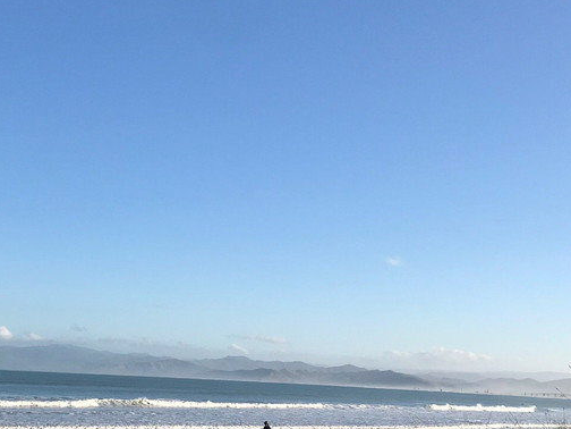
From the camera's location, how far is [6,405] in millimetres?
42791

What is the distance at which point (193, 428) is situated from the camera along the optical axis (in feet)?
116

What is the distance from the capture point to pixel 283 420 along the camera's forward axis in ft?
149

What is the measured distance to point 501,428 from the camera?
38.3 meters

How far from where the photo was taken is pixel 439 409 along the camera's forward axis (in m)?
70.9

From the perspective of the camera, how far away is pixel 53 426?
3277 cm

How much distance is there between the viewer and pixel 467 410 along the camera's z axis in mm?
73036
